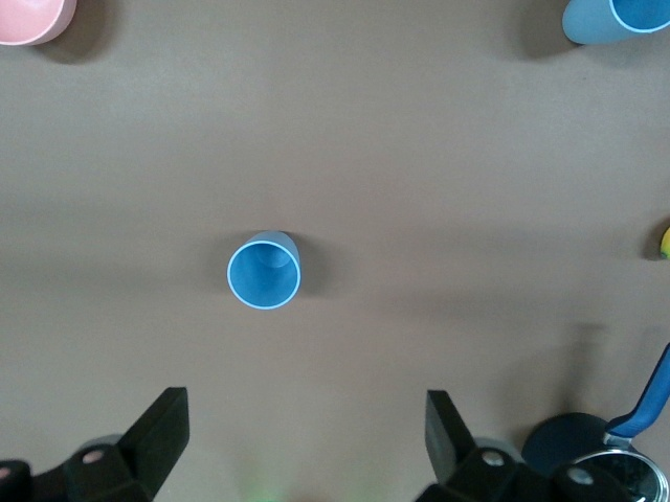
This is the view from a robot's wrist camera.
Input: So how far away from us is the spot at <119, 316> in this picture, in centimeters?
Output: 56.6 centimeters
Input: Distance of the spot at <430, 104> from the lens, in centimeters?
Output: 48.8 centimeters
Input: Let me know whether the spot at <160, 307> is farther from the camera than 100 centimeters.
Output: no
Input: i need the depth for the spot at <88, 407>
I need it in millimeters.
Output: 607 millimeters
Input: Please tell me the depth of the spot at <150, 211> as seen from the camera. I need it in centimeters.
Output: 52.5 centimeters
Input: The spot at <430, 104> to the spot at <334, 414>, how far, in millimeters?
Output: 458 millimeters
